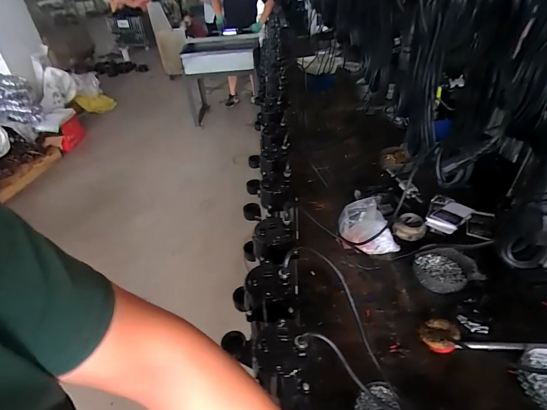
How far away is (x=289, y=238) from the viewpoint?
68.8cm

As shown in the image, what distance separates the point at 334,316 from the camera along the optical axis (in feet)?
2.561

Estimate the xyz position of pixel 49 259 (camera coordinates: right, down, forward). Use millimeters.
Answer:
(-184, 45, 271)

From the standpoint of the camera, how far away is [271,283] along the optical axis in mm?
604

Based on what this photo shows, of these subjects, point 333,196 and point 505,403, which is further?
point 333,196

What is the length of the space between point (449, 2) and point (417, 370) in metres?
0.715

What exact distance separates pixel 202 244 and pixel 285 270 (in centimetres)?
188.8

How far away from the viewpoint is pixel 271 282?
1.986 ft

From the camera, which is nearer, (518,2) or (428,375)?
(518,2)

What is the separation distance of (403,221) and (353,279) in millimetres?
268

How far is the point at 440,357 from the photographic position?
0.697m

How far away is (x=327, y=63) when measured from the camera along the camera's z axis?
2146 mm

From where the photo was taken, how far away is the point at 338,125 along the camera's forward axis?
4.869 feet

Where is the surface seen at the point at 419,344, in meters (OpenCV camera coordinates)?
(0.320, 0.306, 0.722)

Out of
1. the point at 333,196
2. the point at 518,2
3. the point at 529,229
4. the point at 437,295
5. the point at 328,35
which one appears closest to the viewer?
the point at 529,229

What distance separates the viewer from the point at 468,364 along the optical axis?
26.88 inches

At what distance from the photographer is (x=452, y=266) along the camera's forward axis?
0.870m

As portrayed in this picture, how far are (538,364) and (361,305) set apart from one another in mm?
361

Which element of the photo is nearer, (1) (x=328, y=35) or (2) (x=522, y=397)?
(2) (x=522, y=397)

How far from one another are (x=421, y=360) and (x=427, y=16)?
0.684m

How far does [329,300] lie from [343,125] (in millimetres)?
904

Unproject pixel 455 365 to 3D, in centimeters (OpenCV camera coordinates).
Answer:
(37.9, 33.4, 68.3)

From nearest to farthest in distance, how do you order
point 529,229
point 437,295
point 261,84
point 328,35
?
point 529,229 < point 437,295 < point 261,84 < point 328,35
